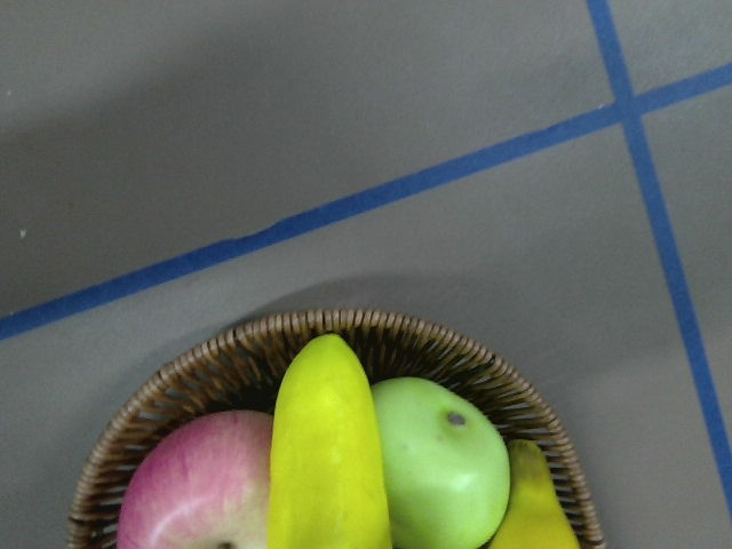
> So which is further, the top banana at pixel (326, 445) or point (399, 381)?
point (399, 381)
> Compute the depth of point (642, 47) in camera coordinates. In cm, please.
25 centimeters
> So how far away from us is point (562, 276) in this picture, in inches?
11 inches
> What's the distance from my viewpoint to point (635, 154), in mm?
261 millimeters
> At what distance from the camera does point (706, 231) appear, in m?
0.27 meters
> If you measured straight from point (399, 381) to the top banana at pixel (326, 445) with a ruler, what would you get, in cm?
6 centimeters
